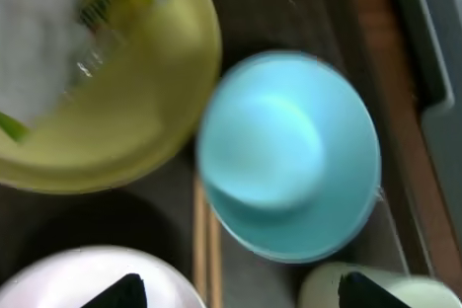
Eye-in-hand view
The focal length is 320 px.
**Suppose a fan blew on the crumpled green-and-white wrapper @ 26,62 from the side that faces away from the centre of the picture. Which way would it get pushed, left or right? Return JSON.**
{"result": "right"}

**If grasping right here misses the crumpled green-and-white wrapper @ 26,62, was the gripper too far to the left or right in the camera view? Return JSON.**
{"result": "right"}

